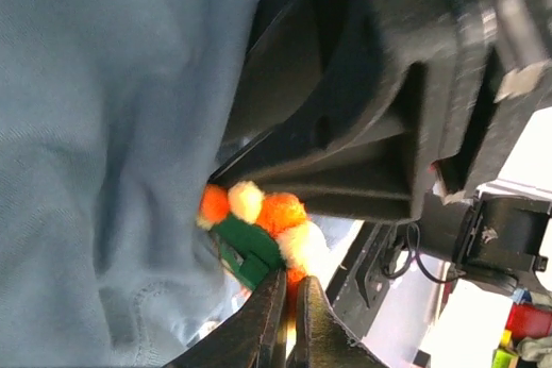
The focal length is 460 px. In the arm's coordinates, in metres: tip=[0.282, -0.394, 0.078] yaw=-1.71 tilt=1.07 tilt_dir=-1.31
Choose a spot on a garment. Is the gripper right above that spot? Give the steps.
Garment: at (53, 52)
Going straight down, the gripper lands at: (238, 257)
Offset right in the picture ≈ -0.025 m
Offset up in the picture ≈ 0.068 m
Picture right, in the arm's axes = (cos(yaw), sin(yaw)) = (cos(-1.71), sin(-1.71)) = (-0.139, -0.990)
Picture up, in the arm's axes = (-sin(yaw), cos(yaw)) = (0.990, -0.139)
Move = offset right × picture right + offset up × picture up = -0.025 × (-0.139, -0.990) + 0.068 × (0.990, -0.139) = (0.071, 0.015) m
Goal = tip + move = (0.282, -0.394) + (0.071, 0.015) = (0.353, -0.379) m
Length of the move = √(0.071² + 0.015²) = 0.073 m
Lined up (within 0.02 m)? 0.073 ≥ 0.02, so no
